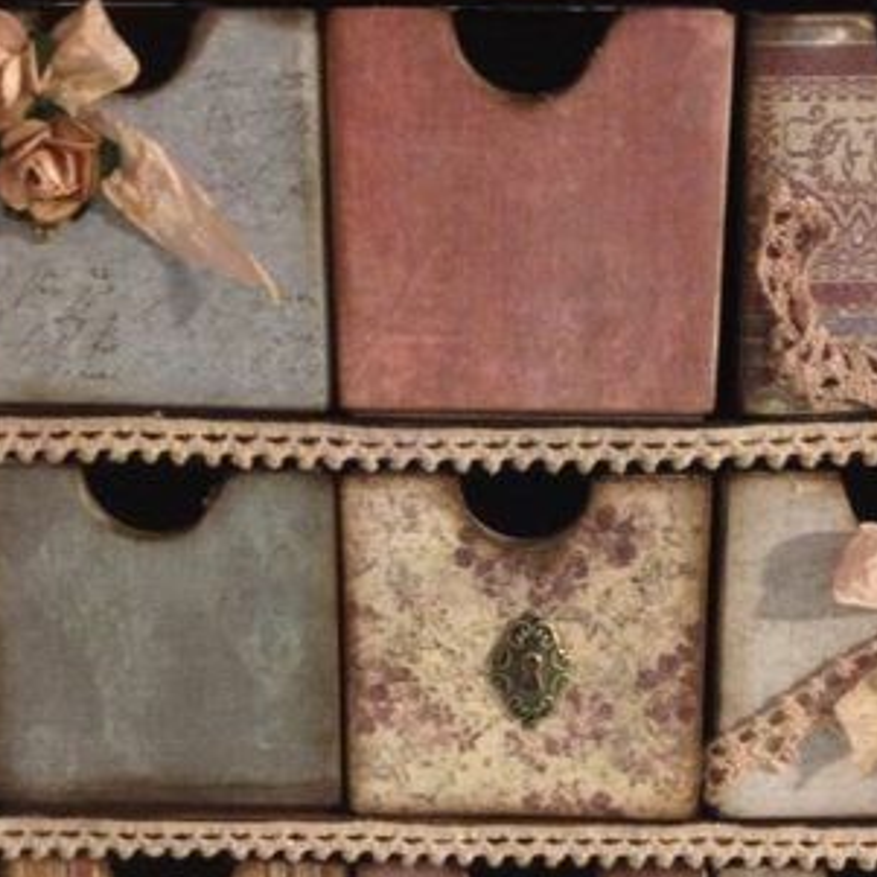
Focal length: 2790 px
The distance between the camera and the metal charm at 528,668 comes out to 0.72 metres.
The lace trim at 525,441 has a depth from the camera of 0.70 metres.
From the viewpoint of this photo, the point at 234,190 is 0.68 metres away.
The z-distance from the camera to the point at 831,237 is 0.68 metres.
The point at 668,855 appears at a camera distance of 0.73 metres.
